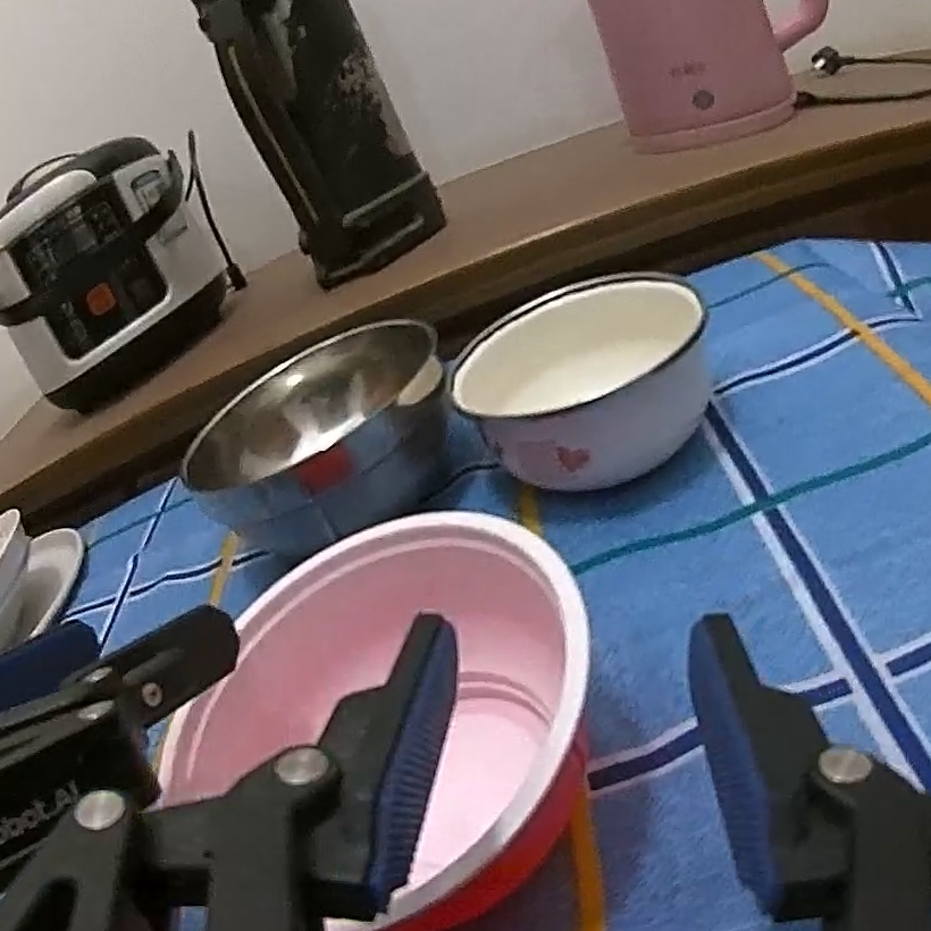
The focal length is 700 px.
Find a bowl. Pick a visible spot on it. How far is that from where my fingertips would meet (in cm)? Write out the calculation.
Where the fingertips would meet: at (569, 651), depth ≈ 12.9 cm
Bowl: at (562, 382), depth ≈ 32.0 cm
Forward = object depth − fingertip depth = 32.0 − 12.9 = 19.1 cm
Right of the fingertips ≈ -0.2 cm
Down from the fingertips ≈ -7.2 cm
Straight-line distance = √(forward² + right² + down²) = √(19.1² + (-0.2)² + (-7.2)²) = 20.4 cm
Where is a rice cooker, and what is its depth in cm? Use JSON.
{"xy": [102, 263], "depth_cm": 45.3}
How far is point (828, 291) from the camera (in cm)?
32.0
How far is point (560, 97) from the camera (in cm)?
71.4
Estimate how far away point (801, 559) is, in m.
0.20
